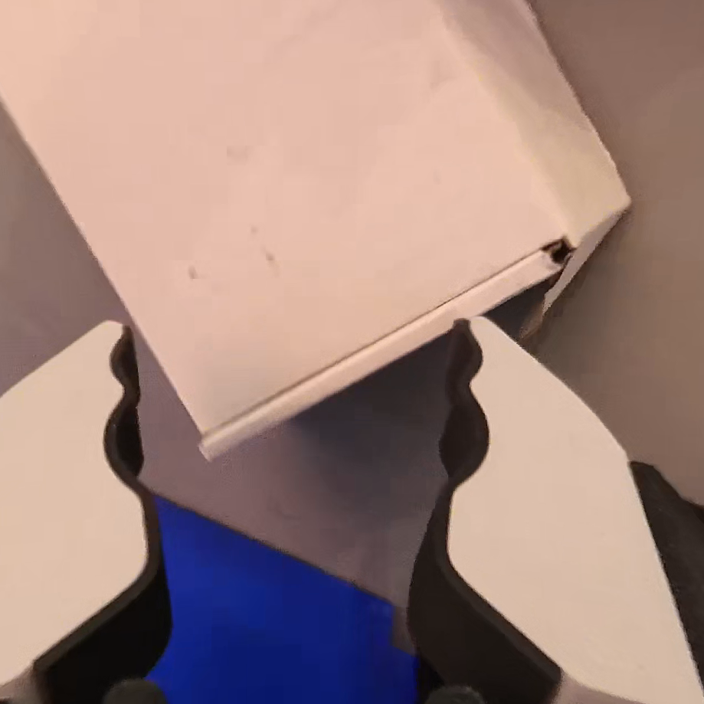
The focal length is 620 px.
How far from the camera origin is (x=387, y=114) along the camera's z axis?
0.457 feet

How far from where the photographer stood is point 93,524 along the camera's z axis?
0.245 feet

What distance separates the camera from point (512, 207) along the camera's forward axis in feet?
0.452

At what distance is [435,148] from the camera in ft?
0.455

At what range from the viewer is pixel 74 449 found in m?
0.086

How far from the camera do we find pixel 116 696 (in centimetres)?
5.6

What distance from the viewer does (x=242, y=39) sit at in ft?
0.468

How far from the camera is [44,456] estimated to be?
84 millimetres
